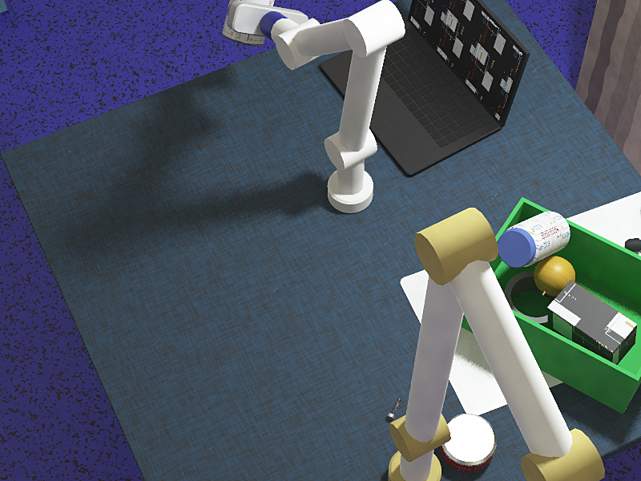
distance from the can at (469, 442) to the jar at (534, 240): 0.3 metres.
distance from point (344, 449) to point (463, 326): 0.3 metres.
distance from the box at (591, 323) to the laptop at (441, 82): 0.6 metres.
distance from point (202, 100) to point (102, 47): 1.1 metres.
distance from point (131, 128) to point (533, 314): 0.8 metres.
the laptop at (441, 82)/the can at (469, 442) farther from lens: The laptop.
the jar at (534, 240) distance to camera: 1.9 metres.
